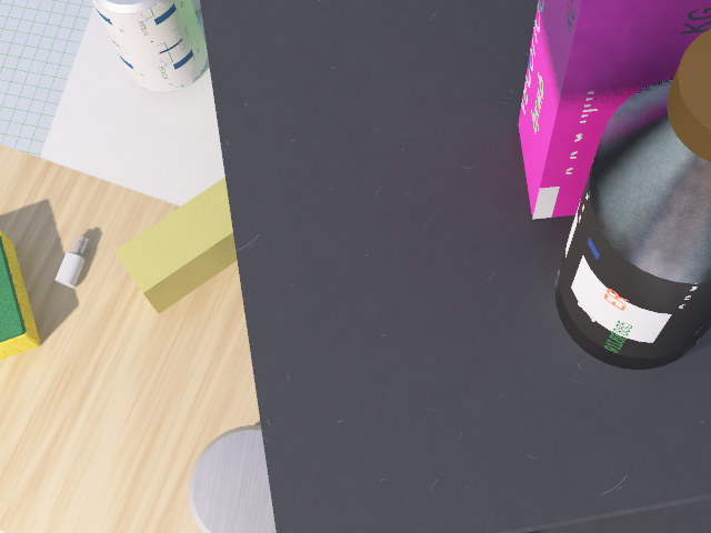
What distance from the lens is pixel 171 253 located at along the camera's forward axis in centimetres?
80.0

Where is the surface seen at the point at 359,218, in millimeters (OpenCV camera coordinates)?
(1, -17, 410)

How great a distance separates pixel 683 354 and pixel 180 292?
506mm

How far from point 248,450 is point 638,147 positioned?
52.5 cm

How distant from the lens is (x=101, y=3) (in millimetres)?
791

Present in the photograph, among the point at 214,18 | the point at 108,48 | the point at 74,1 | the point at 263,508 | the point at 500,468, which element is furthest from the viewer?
the point at 74,1

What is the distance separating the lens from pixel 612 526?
0.560 metres

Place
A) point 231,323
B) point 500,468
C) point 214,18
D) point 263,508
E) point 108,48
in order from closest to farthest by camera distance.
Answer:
point 500,468 < point 214,18 < point 263,508 < point 231,323 < point 108,48

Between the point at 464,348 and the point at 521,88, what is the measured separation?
0.102m

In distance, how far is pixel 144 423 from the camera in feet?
2.657

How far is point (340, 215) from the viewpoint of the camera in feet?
1.347

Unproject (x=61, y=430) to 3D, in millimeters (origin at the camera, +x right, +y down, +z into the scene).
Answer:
(-209, 117, 812)

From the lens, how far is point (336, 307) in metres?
0.399

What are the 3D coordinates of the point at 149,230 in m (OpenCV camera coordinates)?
(-0.146, -0.026, 0.807)

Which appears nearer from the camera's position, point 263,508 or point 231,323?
point 263,508

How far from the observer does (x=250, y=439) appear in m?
0.766

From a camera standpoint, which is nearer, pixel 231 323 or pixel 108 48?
pixel 231 323

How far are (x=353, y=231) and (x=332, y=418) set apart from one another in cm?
6.8

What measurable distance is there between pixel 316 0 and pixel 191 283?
41.8 cm

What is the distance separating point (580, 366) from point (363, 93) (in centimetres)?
12.9

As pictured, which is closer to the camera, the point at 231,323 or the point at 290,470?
the point at 290,470

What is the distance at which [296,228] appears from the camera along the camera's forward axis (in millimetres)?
410

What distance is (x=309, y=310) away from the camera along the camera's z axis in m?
0.399
